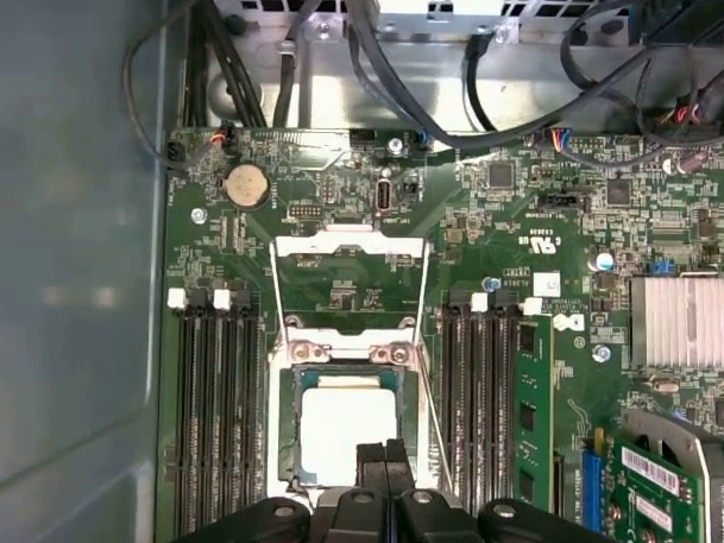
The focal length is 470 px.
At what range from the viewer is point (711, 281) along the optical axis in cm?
22.1

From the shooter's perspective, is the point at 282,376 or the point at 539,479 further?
the point at 282,376

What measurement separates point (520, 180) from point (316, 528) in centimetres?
18.6

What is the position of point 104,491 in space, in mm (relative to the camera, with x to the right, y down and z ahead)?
(-100, 85, 180)

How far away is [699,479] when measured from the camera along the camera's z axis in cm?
15.7

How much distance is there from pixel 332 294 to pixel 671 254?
0.543 feet

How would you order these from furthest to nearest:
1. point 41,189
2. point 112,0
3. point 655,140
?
point 655,140
point 112,0
point 41,189

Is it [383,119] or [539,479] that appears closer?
[539,479]

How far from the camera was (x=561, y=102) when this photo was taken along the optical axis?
0.247 m

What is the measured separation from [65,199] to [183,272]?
0.079m

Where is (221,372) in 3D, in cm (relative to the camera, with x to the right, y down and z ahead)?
(-6.6, 4.7, 22.0)

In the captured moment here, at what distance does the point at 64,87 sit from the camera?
15.0 centimetres

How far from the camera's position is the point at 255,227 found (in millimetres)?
227

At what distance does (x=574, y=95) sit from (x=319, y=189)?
5.64 inches

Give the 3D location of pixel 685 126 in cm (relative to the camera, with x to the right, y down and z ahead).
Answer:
(15.4, -6.9, 22.5)

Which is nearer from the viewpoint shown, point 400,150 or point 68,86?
point 68,86

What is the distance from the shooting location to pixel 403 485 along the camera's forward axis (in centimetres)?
12.3

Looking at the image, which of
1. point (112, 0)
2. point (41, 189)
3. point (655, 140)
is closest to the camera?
point (41, 189)

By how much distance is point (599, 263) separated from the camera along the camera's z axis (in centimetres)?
22.0

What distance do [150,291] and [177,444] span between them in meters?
0.072

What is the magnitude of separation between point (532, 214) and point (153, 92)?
18.8cm

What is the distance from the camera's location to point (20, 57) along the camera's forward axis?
12.9 cm

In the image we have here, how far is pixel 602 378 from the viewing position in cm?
22.6
